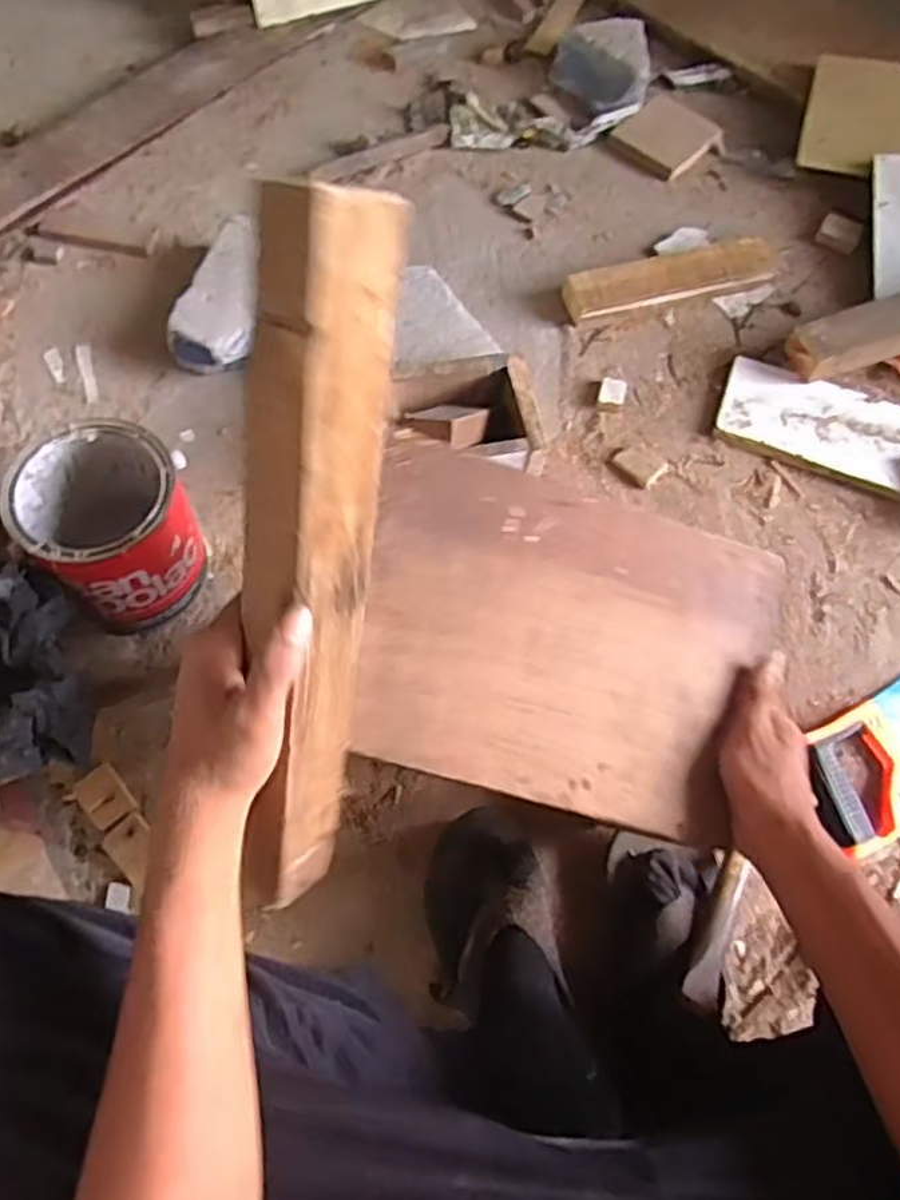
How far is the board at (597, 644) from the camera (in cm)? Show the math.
Edges: (376, 537), (776, 644)
Real size: about 28.9 cm
Size in the image = sqrt((776 - 376)^2 + (644 - 537)^2) = 414 px
Focal length: about 800 px
Distance = focal length * real size / size in the image = 800 * 28.9 / 414 = 55.8 cm
